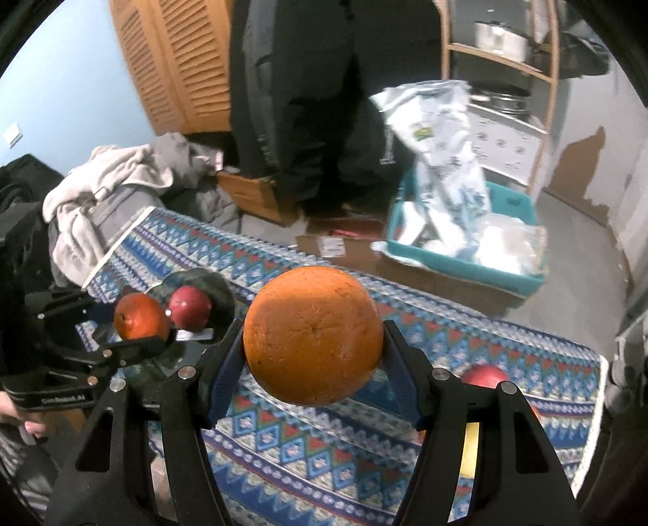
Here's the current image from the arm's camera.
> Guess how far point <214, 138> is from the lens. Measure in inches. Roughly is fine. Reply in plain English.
Its depth is about 37 in.
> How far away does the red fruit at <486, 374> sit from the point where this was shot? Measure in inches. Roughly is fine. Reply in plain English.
The red fruit at <486, 374> sits about 9 in away.
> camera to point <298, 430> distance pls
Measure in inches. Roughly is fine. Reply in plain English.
It's 10 in away.
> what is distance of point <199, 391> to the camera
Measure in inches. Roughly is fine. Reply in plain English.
It's roughly 3 in from the lens.
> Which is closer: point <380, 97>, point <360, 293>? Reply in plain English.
Point <360, 293> is nearer.
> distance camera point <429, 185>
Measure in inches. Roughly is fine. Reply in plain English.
Close to 17 in.
